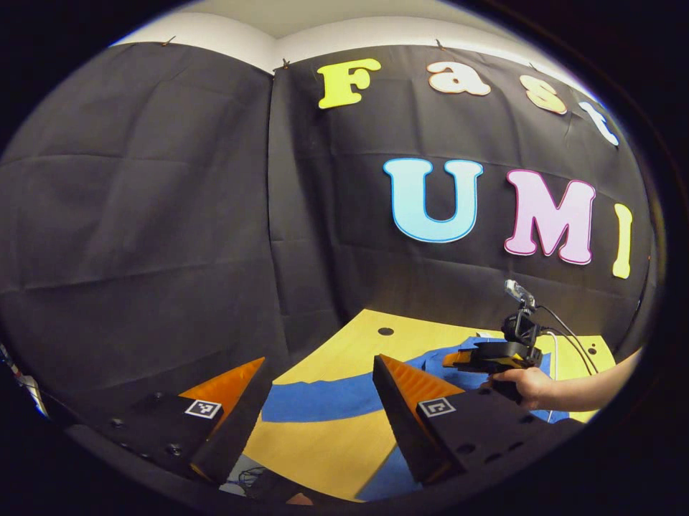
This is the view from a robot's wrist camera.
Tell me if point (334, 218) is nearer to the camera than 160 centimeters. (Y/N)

Y

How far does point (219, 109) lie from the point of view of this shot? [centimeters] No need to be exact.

64 centimeters

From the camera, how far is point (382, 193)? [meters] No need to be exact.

0.78 meters

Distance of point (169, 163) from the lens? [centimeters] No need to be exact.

53 centimeters

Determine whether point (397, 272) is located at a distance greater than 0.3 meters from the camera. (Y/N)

Y

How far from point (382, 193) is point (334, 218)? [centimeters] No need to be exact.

23 centimeters

